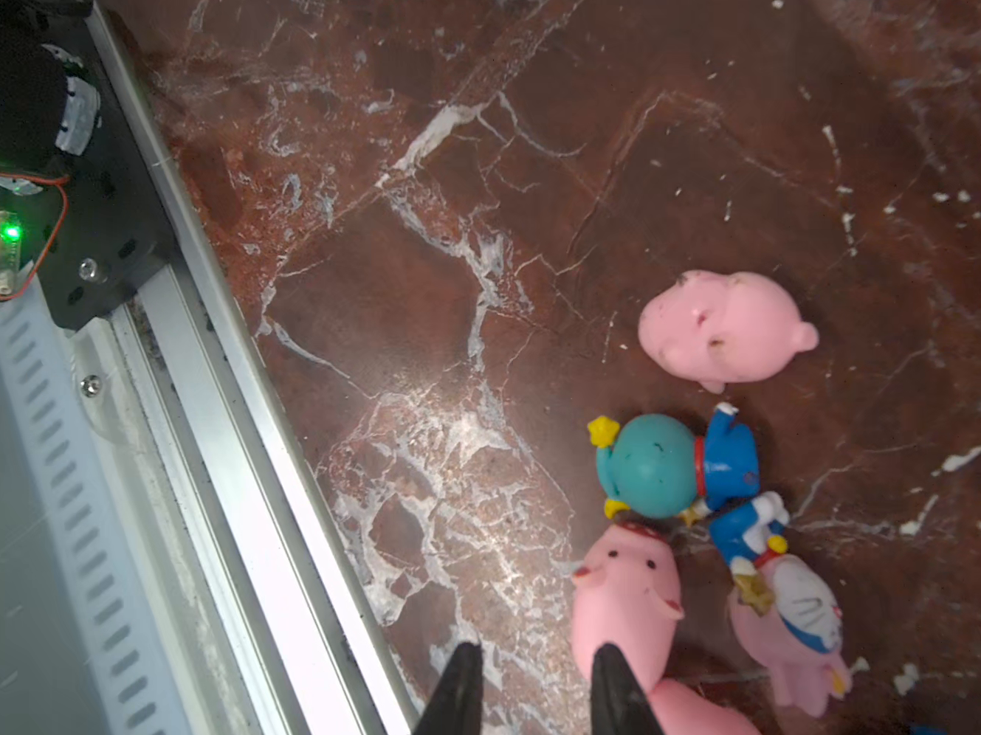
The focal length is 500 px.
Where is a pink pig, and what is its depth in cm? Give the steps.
Pixel: (721, 333)
Edge pixels: (680, 276), (761, 380)
Apparent size = √((761 - 680)² + (380 - 276)²) = 132 px
Actual size ≈ 3.7 cm
Distance from the camera = focal length · actual size / apparent size = 500 · 3.7 / 132 = 14.0 cm
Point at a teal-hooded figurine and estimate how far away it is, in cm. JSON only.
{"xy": [644, 463], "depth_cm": 14.7}
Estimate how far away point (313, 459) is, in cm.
20.6
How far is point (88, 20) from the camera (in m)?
0.27
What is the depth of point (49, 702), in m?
0.22
